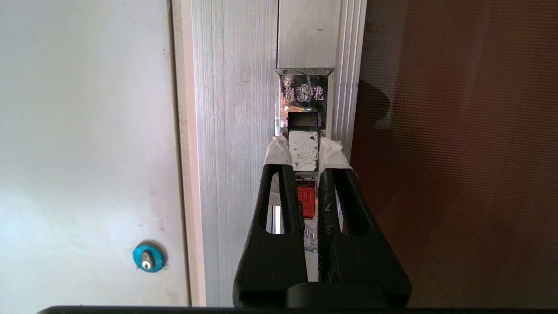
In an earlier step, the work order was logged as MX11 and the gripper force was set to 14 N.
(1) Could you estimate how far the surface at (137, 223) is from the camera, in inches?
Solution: 15.6 in
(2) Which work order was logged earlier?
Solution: Work order MX11
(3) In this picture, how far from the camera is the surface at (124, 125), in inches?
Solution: 14.0 in
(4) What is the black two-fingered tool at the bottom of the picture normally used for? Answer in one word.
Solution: Gripping
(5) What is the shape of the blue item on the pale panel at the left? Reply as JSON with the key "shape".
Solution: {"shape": "round"}
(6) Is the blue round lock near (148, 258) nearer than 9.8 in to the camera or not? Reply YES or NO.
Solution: NO
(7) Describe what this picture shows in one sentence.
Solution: A black two-fingered gripper with white-wrapped tips is held up to a shiny metal fitting on a silver frame, with a pale panel on the left and a brown mesh-like surface on the right.
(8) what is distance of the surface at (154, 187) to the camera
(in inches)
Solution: 14.8 in
